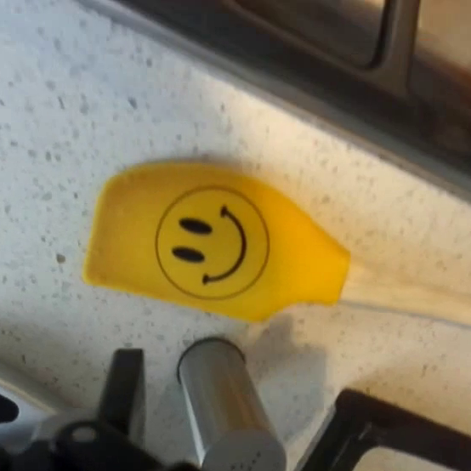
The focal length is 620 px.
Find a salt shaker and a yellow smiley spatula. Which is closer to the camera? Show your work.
Salt shaker: at (229, 417), depth ~ 23.5 cm
Yellow smiley spatula: at (212, 241), depth ~ 26.9 cm
Compare the depths: 23.5 < 26.9
Closer: salt shaker
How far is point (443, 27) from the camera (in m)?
0.277
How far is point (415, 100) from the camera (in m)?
0.232
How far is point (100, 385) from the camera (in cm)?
30.0
